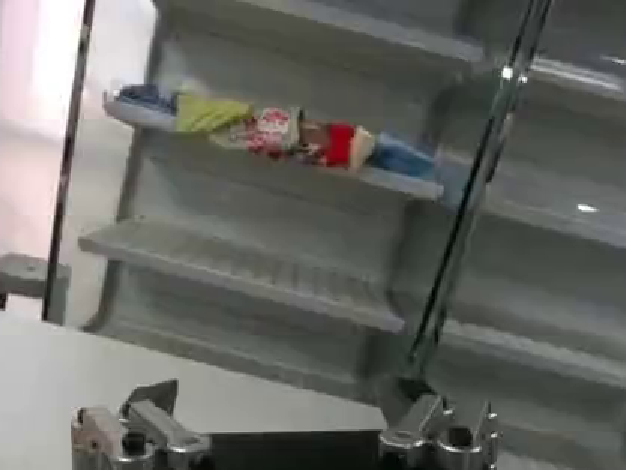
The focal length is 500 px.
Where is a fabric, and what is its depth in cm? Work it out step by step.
Position in the image: (204, 114)
Edges: (176, 111), (251, 111)
Size in the image = 251 - 176 = 75 px
True size ≈ 19.0 cm
Distance from the camera = focal length * true size / size in the image = 500 * 19.0 / 75 = 126.7 cm
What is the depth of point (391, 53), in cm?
127.4
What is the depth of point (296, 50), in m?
1.50
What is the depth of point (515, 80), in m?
1.06
